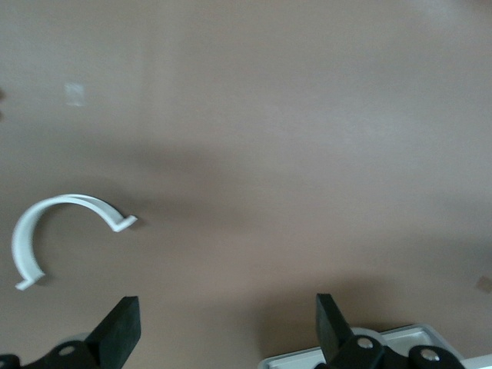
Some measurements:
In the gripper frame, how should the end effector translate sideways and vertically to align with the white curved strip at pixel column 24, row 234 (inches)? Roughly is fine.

left 12in; down 1in

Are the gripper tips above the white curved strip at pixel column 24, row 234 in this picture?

no

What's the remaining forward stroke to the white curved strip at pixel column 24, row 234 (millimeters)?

262mm

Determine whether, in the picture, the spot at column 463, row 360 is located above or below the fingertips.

below

